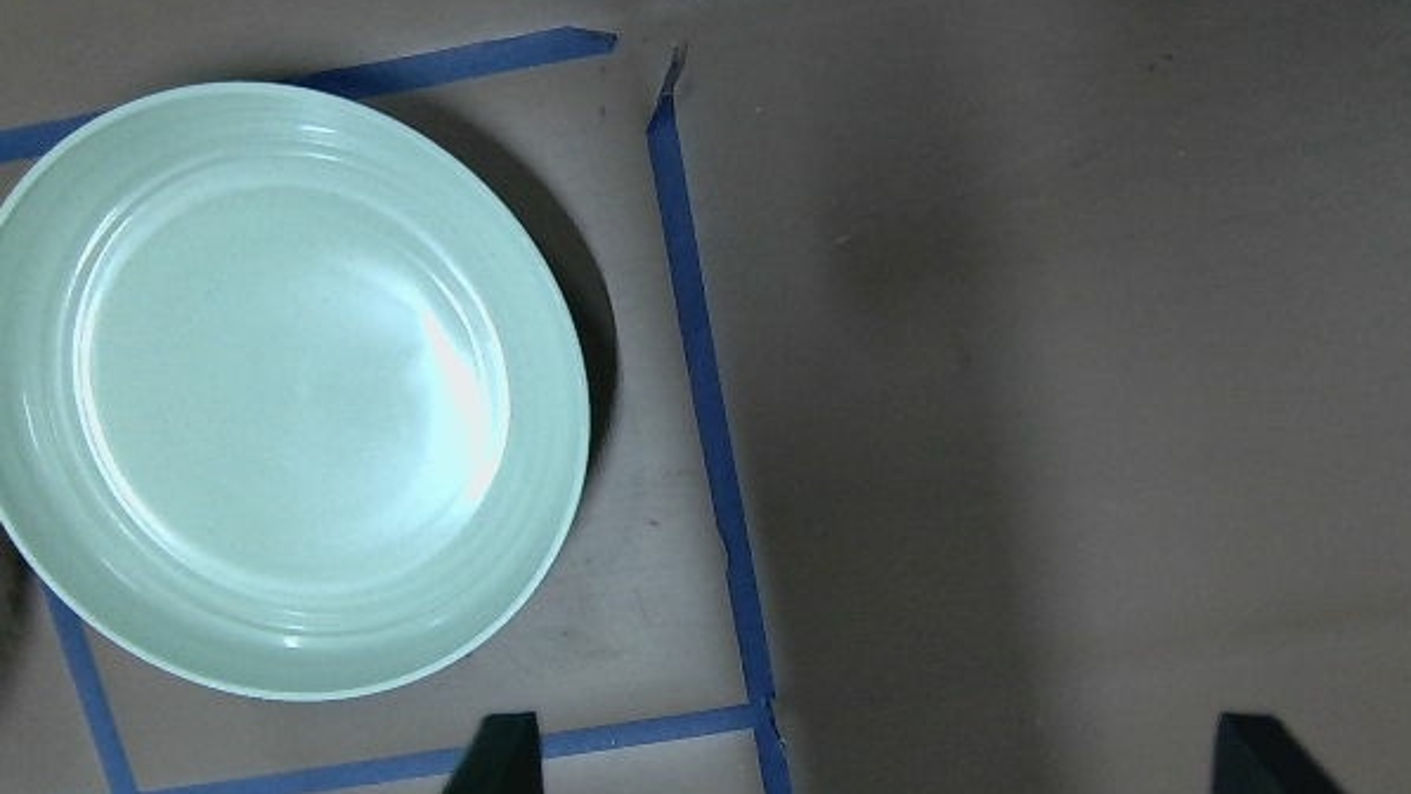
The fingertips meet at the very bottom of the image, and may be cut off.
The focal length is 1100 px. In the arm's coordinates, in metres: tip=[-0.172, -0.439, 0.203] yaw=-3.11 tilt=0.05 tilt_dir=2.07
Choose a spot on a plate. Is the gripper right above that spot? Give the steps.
Plate: pixel (296, 395)
Where the gripper would land: (790, 461)
Error right in the image ≈ -0.162 m
Error up in the image ≈ 0.026 m
Image right, in the arm's axes = (cos(yaw), sin(yaw)) = (cos(-3.11), sin(-3.11)) = (-1.000, -0.032)
Image up, in the arm's axes = (-sin(yaw), cos(yaw)) = (0.032, -1.000)
Move = error right × image right + error up × image up = -0.162 × (-1.000, -0.032) + 0.026 × (0.032, -1.000) = (0.163, -0.021) m
Target = tip + move = (-0.172, -0.439) + (0.163, -0.021) = (-0.009, -0.460) m
Length of the move = √(0.163² + (-0.021)²) = 0.164 m
Lined up (within 0.02 m)? 0.164 ≥ 0.02, so no
